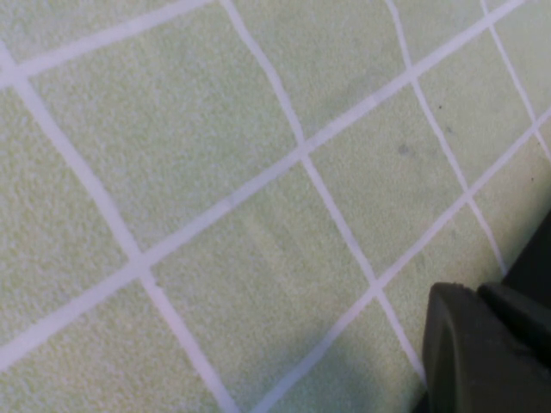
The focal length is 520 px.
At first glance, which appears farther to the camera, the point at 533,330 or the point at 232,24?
the point at 232,24

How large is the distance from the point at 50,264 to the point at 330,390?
6.8cm

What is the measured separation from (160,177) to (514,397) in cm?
7.4

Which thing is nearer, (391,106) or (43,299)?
(43,299)

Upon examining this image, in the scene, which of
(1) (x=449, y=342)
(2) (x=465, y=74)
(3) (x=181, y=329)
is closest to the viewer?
(1) (x=449, y=342)

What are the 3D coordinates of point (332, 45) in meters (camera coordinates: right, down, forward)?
(0.016, -0.044, 0.136)

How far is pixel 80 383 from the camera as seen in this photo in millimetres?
93

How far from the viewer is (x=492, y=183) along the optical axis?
0.166 m

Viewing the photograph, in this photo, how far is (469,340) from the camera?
0.276ft

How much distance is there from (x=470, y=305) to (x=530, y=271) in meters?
0.075

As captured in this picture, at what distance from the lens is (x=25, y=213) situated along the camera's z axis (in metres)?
0.092

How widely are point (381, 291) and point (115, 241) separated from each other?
0.069m

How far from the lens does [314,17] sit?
0.442 ft

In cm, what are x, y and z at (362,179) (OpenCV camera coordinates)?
(2.3, -0.9, 13.6)

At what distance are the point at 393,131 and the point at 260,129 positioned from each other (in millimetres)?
44

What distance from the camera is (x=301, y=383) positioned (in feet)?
0.384

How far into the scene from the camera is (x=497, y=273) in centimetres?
16.1

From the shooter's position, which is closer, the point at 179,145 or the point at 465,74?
the point at 179,145

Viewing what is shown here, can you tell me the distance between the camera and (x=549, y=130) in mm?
188

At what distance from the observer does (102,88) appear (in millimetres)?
104

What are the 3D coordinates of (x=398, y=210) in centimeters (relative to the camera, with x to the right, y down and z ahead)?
(3.4, -0.1, 14.1)

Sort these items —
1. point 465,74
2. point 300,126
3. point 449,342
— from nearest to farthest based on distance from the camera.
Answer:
1. point 449,342
2. point 300,126
3. point 465,74
